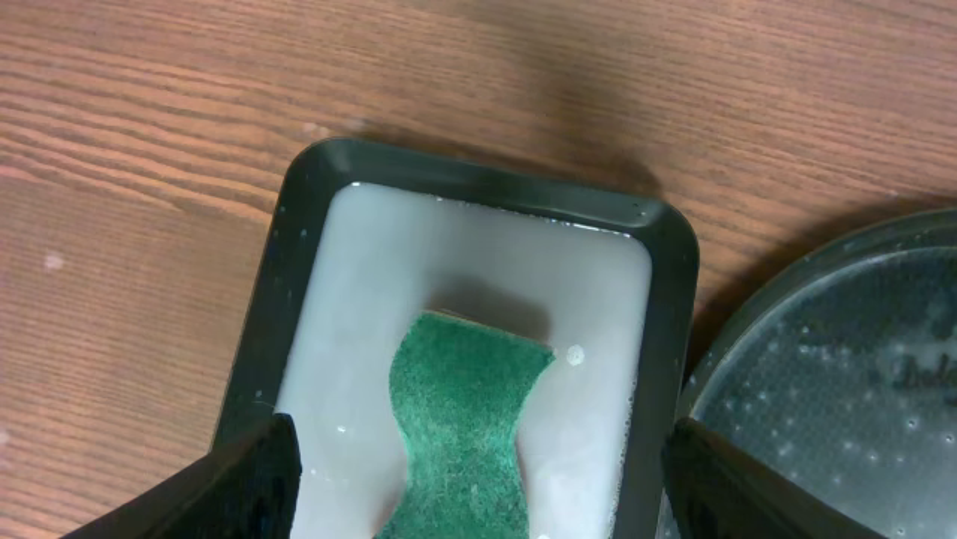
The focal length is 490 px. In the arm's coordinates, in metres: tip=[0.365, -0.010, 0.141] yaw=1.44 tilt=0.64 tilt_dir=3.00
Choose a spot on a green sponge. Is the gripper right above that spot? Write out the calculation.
Green sponge: pixel (467, 419)
Spot straight below the gripper: (477, 397)
Gap right in the picture ~ -0.004 m
Gap up in the picture ~ -0.010 m
Picture right, in the arm's axes = (cos(yaw), sin(yaw)) = (cos(1.44), sin(1.44)) = (0.130, 0.991)
Picture up, in the arm's axes = (-sin(yaw), cos(yaw)) = (-0.991, 0.130)
Move = gap right * picture right + gap up * picture up = -0.004 * (0.130, 0.991) + (-0.010) * (-0.991, 0.130) = (0.009, -0.005) m
Goal = tip + move = (0.365, -0.010) + (0.009, -0.005) = (0.374, -0.015) m
Distance to move = sqrt(0.009**2 + (-0.005)**2) = 0.010 m
Lined up (within 0.02 m)? 0.010 < 0.02, so yes
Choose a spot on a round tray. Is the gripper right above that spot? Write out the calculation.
Round tray: pixel (853, 376)
Spot straight below the gripper: (477, 397)
Gap right in the picture ~ 0.186 m
Gap up in the picture ~ 0.008 m
Picture right, in the arm's axes = (cos(yaw), sin(yaw)) = (cos(1.44), sin(1.44)) = (0.130, 0.991)
Picture up, in the arm's axes = (-sin(yaw), cos(yaw)) = (-0.991, 0.130)
Move = gap right * picture right + gap up * picture up = 0.186 * (0.130, 0.991) + 0.008 * (-0.991, 0.130) = (0.016, 0.185) m
Goal = tip + move = (0.365, -0.010) + (0.016, 0.185) = (0.381, 0.175) m
Distance to move = sqrt(0.016**2 + 0.185**2) = 0.186 m
Lined up (within 0.02 m)? 0.186 >= 0.02, so no
